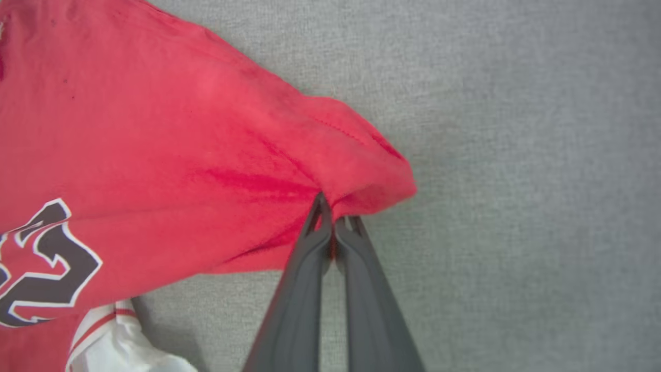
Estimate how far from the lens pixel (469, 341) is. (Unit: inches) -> 5.0 in.
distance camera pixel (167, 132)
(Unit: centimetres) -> Pixel (167, 132) sits about 15.0 cm away.
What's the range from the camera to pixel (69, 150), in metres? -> Roughly 0.162 m from the viewpoint.
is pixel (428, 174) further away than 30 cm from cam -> no
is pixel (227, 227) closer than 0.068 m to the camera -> no
